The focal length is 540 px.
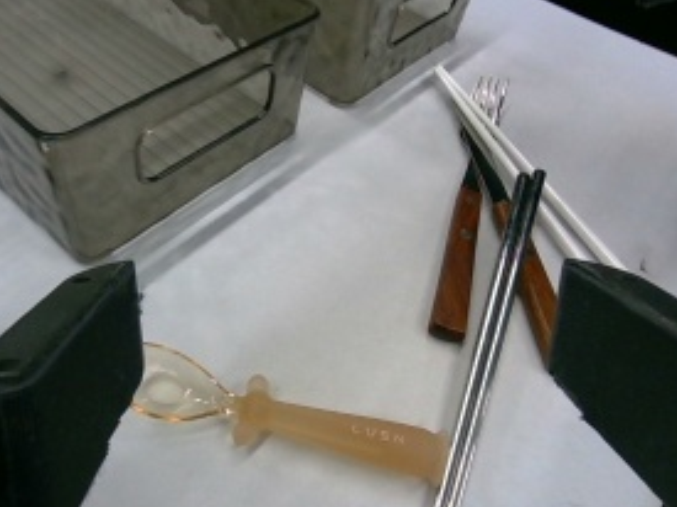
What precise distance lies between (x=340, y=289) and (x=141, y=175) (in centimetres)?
10.4

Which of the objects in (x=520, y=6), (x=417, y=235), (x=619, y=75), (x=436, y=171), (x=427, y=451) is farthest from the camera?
(x=520, y=6)

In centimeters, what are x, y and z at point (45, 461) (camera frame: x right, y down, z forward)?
(-3.5, 2.5, 6.2)

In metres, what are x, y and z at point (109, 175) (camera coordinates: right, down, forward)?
(-0.092, -0.031, 0.209)

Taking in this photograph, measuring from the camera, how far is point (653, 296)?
0.271 ft

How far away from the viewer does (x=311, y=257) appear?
10.42 inches

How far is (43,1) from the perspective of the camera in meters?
0.357

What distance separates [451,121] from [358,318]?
0.172 m

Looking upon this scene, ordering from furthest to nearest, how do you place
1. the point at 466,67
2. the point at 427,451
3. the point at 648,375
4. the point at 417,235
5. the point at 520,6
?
the point at 520,6 > the point at 466,67 > the point at 417,235 > the point at 427,451 > the point at 648,375

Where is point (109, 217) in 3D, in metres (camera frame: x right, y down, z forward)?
(-0.099, -0.015, 0.225)

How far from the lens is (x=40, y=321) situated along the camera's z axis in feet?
0.233

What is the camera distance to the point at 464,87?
0.385 m

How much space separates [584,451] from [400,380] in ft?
0.265

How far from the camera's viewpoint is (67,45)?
13.00 inches

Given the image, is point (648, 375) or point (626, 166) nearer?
point (648, 375)

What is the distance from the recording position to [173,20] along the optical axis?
1.110ft

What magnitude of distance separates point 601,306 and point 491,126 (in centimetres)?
28.0

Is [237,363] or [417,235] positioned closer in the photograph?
[237,363]

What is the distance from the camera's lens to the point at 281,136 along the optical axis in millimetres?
307

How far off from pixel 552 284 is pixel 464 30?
0.248 metres

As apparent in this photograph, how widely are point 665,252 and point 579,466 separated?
0.154 m

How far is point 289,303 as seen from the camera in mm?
245

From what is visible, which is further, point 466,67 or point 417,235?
point 466,67
